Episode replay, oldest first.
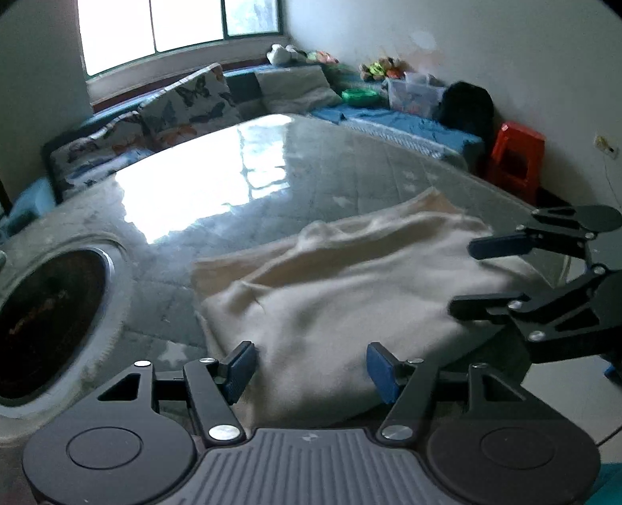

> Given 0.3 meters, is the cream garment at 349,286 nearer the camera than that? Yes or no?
yes
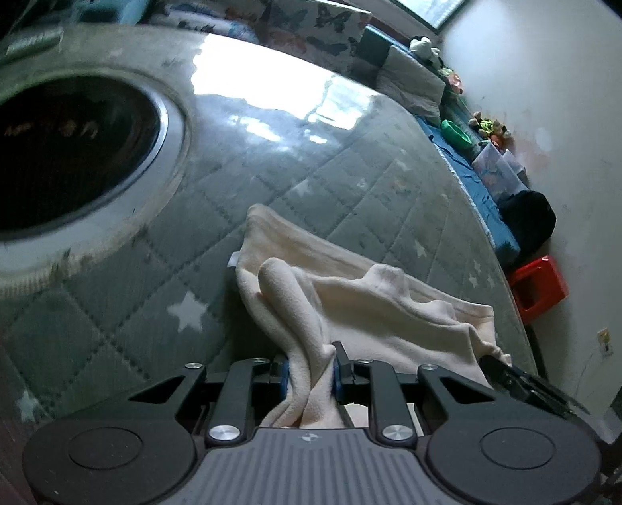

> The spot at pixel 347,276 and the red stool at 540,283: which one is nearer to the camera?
spot at pixel 347,276
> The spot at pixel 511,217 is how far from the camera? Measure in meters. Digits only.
1.488
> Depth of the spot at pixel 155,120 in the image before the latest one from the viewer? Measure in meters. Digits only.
1.447
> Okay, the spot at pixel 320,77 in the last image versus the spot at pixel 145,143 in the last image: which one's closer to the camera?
spot at pixel 145,143 in the last image
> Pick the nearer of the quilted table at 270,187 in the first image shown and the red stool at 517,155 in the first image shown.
quilted table
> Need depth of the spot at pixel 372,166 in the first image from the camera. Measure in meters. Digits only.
0.414
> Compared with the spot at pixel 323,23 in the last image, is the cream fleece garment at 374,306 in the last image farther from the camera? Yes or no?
no
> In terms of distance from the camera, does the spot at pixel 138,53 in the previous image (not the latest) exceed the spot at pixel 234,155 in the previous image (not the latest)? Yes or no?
yes
